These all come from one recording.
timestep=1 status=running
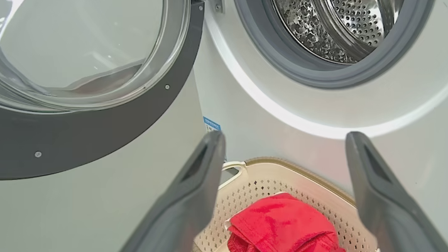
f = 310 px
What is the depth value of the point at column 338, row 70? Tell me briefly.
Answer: 41.9 centimetres from the camera.
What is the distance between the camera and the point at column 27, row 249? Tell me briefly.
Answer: About 65.5 centimetres from the camera.
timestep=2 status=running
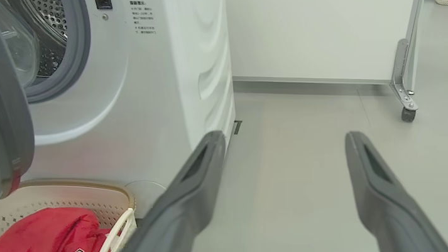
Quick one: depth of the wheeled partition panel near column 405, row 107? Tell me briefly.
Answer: 88.5 centimetres, roughly.
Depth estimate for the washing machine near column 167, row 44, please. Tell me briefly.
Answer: 45.7 centimetres, roughly.
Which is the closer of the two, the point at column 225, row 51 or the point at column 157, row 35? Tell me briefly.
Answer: The point at column 157, row 35, it seems.
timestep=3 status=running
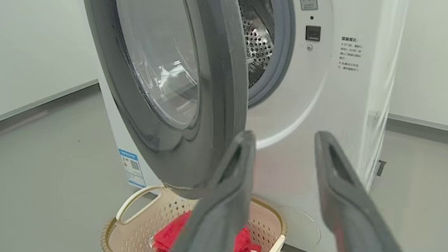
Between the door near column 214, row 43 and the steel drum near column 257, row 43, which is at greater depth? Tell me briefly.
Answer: the steel drum
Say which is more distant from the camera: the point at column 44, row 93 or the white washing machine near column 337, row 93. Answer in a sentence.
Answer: The point at column 44, row 93 is further away.
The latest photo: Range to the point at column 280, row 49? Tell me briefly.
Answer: Looks like 45.9 centimetres.
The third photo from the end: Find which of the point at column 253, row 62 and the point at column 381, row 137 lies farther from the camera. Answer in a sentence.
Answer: The point at column 253, row 62 is further.
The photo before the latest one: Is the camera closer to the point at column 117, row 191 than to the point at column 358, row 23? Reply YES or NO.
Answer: YES
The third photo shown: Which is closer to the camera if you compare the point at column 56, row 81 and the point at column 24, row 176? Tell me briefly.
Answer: Closer: the point at column 24, row 176
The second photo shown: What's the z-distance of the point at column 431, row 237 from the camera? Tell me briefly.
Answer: 6.4 centimetres or so.
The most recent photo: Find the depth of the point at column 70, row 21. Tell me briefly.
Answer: Estimated at 124.7 centimetres.
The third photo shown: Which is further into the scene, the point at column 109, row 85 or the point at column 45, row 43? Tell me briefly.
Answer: the point at column 45, row 43
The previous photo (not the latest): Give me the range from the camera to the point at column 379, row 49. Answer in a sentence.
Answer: I'd estimate 97.4 centimetres.
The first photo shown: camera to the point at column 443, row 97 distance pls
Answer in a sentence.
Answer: Its depth is about 30.9 centimetres.
